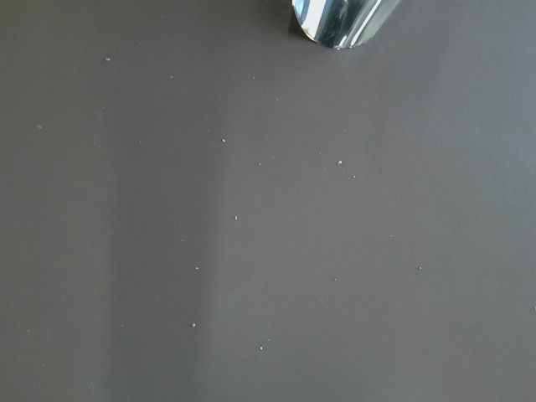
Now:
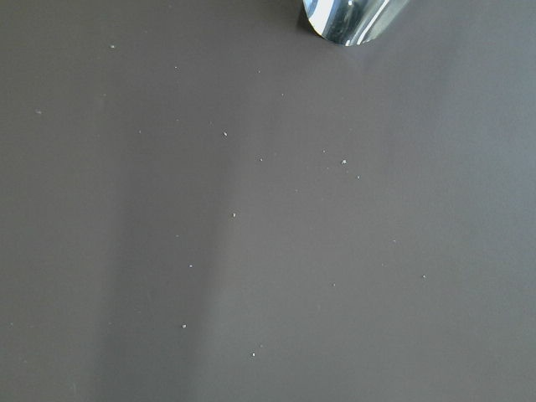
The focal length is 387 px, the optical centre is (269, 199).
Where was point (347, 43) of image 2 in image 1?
[340, 46]
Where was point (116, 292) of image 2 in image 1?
[127, 296]
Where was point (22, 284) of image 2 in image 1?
[35, 292]
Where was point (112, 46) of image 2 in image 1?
[108, 59]
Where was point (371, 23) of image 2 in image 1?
[364, 25]
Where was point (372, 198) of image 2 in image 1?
[368, 196]
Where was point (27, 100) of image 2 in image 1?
[27, 115]
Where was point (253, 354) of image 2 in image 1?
[260, 348]
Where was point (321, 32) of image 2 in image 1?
[313, 36]
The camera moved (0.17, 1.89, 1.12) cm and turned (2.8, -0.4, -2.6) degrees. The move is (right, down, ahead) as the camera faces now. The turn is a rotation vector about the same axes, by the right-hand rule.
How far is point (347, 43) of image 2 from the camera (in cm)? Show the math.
Same point in image 1: (340, 46)
Lens distortion: small
With the camera's turn undone = (340, 46) rotated by (-2.8, 0.4, 2.6) degrees = (348, 71)
Disparity in y = 71 - 43 = 28 px
Pixels from centre = 71 - 199 = -128 px
Depth = (focal length * move down - pixels from centre * move ahead) / disparity = (387 * 1.89 - (-128) * 1.12) / 28 = (731.43 - (-143.36)) / 28 = 874.79 / 28 = 31.2 cm
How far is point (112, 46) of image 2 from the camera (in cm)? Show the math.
Same point in image 1: (108, 59)
Lens distortion: small
With the camera's turn undone = (108, 59) rotated by (-2.8, 0.4, 2.6) degrees = (120, 73)
Disparity in y = 73 - 46 = 27 px
Pixels from centre = 73 - 199 = -126 px
Depth = (focal length * move down - pixels from centre * move ahead) / disparity = (387 * 1.89 - (-126) * 1.12) / 27 = (731.43 - (-141.12)) / 27 = 872.55 / 27 = 32.3 cm
